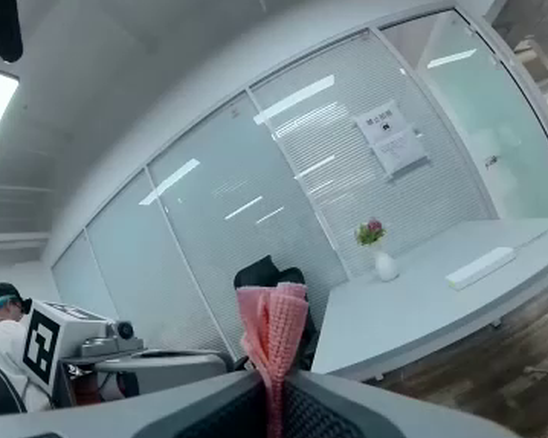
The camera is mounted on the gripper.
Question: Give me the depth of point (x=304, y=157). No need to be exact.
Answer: The camera sees point (x=304, y=157) at a depth of 1.7 metres.

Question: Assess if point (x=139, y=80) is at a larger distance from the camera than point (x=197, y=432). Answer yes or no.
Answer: Yes.

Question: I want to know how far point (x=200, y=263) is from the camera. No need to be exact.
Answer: The camera sees point (x=200, y=263) at a depth of 1.8 metres.

